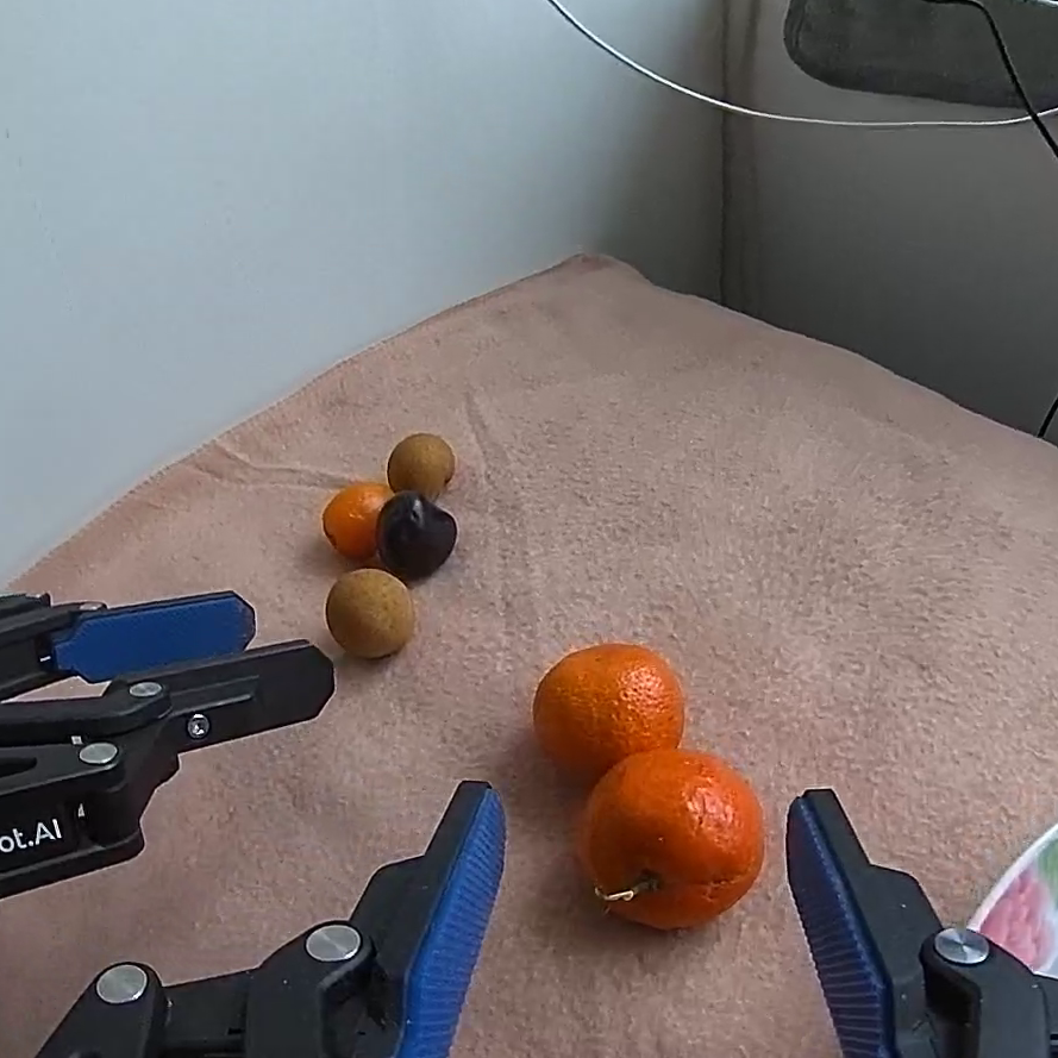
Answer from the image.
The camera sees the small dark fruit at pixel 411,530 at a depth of 23 centimetres.
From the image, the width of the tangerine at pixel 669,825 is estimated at 4 centimetres.
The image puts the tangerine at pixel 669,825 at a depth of 14 centimetres.
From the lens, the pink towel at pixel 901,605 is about 22 centimetres away.
